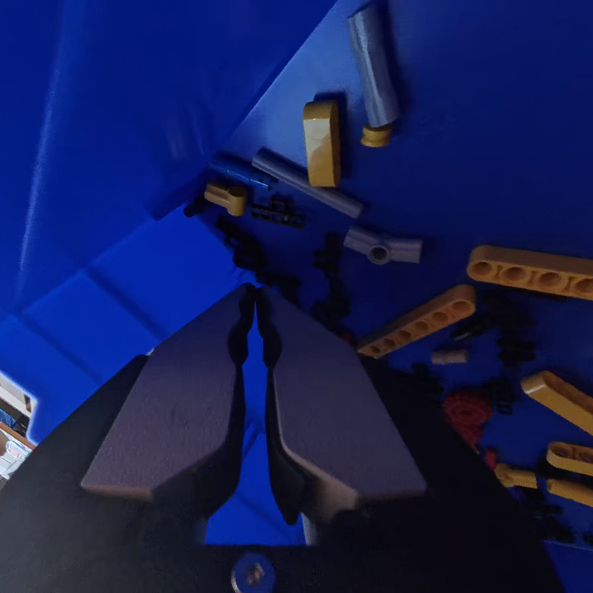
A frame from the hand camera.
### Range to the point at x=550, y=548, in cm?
Seen from the camera, the point at x=550, y=548 lies at a depth of 20.6 cm.

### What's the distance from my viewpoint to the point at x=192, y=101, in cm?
From where the picture was taken, the point at x=192, y=101 is about 7.8 cm away.

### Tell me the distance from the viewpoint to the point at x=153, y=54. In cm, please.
The point at x=153, y=54 is at a depth of 5.5 cm.

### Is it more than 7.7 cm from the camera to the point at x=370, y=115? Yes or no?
yes

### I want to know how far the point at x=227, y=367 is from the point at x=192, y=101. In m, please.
The Euclidean distance from the point at x=227, y=367 to the point at x=192, y=101 measures 0.060 m.

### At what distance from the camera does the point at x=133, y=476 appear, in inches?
The estimated depth of the point at x=133, y=476 from the camera is 2.4 in.

